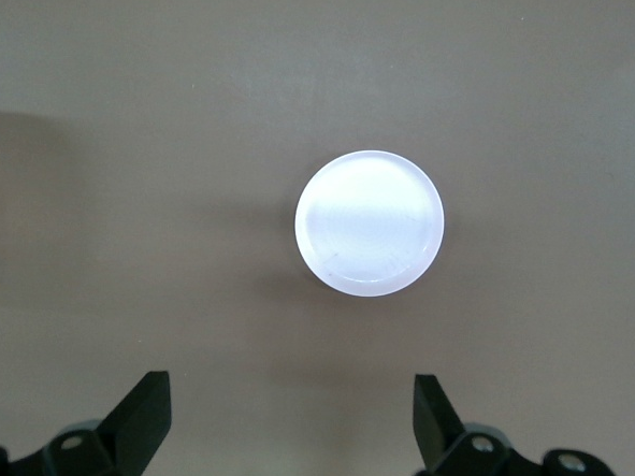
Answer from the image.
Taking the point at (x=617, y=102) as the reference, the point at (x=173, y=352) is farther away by 9 cm.
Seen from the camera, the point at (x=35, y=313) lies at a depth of 57 cm.
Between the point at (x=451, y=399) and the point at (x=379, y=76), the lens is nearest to the point at (x=379, y=76).
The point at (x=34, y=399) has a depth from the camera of 60 cm.
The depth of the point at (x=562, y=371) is 57 cm.
